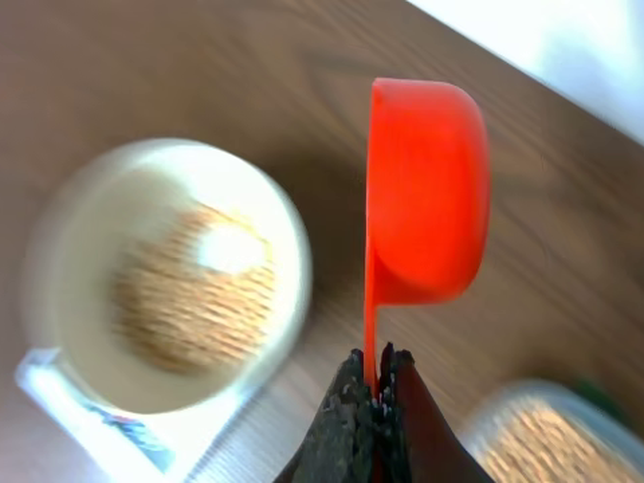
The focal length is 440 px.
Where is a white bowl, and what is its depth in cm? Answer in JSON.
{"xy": [114, 207], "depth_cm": 30.1}
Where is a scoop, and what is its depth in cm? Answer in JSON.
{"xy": [427, 165], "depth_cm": 9.7}
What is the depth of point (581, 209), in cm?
35.6
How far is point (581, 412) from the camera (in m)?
0.265
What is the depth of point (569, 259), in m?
0.348
